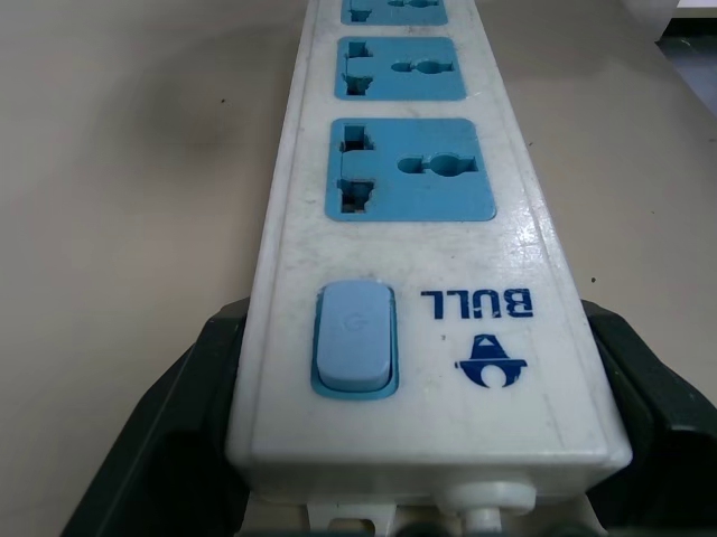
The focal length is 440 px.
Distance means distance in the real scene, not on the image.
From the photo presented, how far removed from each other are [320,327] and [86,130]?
0.445ft

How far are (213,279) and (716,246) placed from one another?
0.135 m

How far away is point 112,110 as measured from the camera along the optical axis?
6.20 inches

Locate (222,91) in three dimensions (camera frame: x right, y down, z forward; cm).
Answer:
(-5.0, -6.6, 16.2)

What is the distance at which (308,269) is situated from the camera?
0.075 meters

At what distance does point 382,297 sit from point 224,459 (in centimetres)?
3.3

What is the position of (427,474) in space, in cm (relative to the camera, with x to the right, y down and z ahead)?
(1.0, 2.9, 6.1)

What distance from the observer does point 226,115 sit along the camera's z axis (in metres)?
0.153

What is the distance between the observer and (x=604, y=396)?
63 millimetres

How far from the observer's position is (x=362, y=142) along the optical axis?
9.9cm

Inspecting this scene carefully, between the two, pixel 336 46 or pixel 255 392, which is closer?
pixel 255 392

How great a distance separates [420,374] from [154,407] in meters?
0.038

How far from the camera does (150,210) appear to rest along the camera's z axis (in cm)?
12.8

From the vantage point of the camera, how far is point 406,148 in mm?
92

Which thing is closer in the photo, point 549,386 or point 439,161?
point 549,386

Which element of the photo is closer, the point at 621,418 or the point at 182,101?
the point at 621,418

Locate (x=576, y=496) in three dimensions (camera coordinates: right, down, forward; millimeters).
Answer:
(35, 36, 69)

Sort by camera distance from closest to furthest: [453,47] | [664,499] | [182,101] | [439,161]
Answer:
1. [664,499]
2. [439,161]
3. [453,47]
4. [182,101]

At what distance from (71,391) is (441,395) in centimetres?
8.4

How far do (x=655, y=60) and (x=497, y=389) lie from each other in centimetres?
17.9

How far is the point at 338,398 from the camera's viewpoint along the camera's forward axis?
62 millimetres

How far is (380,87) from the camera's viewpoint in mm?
107

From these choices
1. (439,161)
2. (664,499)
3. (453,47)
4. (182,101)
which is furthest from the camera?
(182,101)
